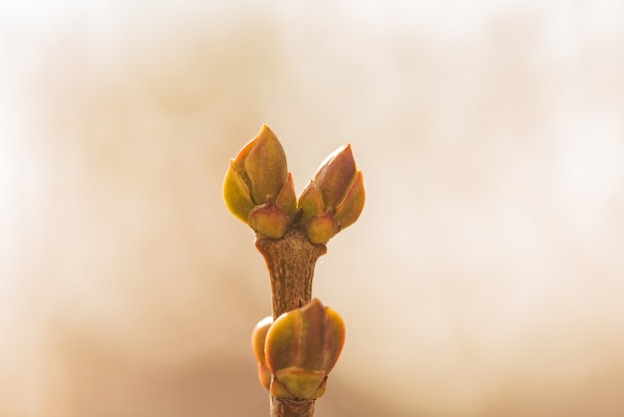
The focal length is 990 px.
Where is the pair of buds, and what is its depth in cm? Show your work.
Location: (278, 197)
Edges: (225, 179), (363, 204)
Apparent span = sqrt((363 - 225)^2 + (204 - 179)^2) = 140 px
Physical span: about 1.5 cm
Distance from the camera = focal length * physical span / apparent span = 990 * 1.5 / 140 = 10.6 cm
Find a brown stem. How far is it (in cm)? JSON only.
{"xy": [290, 268], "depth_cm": 10.4}
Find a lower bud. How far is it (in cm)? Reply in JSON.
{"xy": [303, 350], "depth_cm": 9.5}
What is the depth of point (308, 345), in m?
0.10
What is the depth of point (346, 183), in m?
0.11
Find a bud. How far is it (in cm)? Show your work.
Location: (261, 186)
Edges: (262, 125), (268, 236)
Apparent span = sqrt((268 - 262)^2 + (236 - 125)^2) = 111 px
Physical span: about 1.2 cm
Distance from the camera = focal length * physical span / apparent span = 990 * 1.2 / 111 = 10.7 cm
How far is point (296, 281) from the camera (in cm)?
10.4
